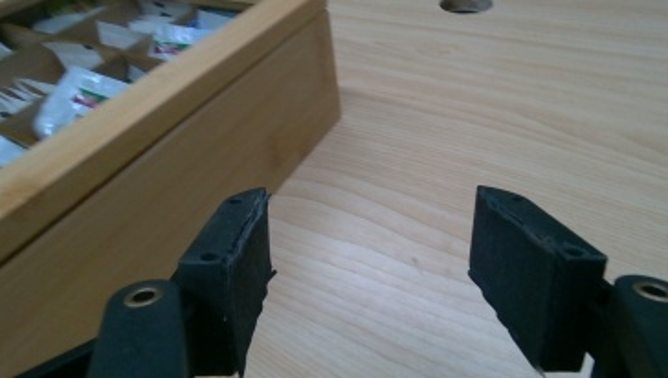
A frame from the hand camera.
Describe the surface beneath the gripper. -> It is a light, wood-grained surface, like a tabletop.
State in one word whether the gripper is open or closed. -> Open
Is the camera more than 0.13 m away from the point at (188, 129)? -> Yes.
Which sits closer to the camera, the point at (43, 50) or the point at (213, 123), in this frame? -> The point at (213, 123).
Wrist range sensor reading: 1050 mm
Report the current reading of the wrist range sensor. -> The wrist range sensor reads 1050 mm.
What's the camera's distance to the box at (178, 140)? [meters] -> About 0.160 m.
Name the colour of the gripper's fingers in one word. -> Black
